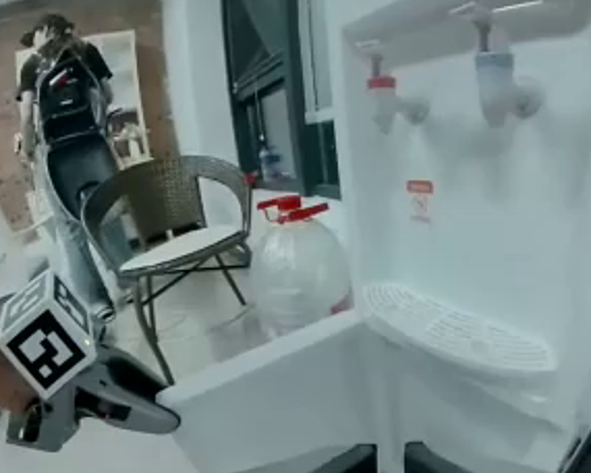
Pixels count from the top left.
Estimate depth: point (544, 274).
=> Point (544, 274) sits about 19 cm away.
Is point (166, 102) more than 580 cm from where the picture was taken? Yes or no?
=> No
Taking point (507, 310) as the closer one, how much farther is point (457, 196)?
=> I'd say 4 cm.
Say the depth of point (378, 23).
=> Approximately 28 cm.
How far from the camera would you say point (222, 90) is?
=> 221 cm, roughly.
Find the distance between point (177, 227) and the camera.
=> Roughly 125 cm.
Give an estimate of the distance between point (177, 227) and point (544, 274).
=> About 124 cm apart.
